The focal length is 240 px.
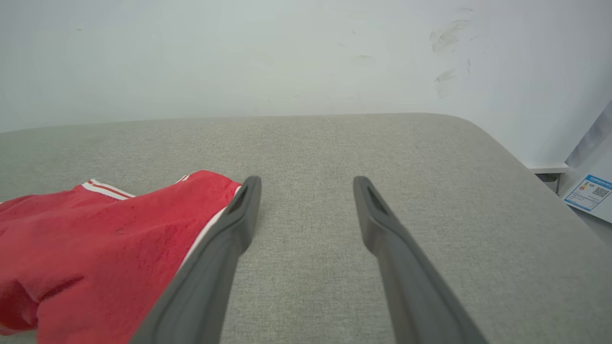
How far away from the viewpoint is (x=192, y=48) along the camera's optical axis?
0.53 metres

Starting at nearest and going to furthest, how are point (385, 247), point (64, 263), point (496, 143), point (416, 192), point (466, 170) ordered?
point (385, 247)
point (64, 263)
point (416, 192)
point (466, 170)
point (496, 143)

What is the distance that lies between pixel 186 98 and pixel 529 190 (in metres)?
0.70

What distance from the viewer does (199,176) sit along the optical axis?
286mm

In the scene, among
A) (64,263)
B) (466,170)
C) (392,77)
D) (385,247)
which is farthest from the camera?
(392,77)

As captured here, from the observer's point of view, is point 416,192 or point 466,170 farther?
point 466,170

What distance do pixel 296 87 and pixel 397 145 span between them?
12.93 inches

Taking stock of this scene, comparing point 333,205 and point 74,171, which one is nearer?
point 333,205

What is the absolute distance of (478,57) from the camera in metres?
0.54

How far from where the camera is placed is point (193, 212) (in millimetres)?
247

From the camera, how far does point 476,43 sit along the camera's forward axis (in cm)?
52.2

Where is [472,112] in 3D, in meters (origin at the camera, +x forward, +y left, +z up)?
(0.627, -0.459, 0.155)

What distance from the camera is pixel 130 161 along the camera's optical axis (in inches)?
13.20

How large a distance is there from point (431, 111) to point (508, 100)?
8.05 inches

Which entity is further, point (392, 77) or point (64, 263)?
point (392, 77)

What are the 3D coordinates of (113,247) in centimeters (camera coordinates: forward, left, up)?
(21.0, 17.8, -7.3)

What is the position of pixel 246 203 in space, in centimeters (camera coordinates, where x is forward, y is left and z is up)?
(9.0, 2.2, -1.3)

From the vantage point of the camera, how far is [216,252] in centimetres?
7.1

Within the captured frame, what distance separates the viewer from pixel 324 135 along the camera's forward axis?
384 mm

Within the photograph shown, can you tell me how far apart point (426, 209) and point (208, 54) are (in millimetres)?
551

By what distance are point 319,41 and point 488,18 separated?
376 mm

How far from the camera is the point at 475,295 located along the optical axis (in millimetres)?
190

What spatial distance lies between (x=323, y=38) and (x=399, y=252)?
0.55 metres
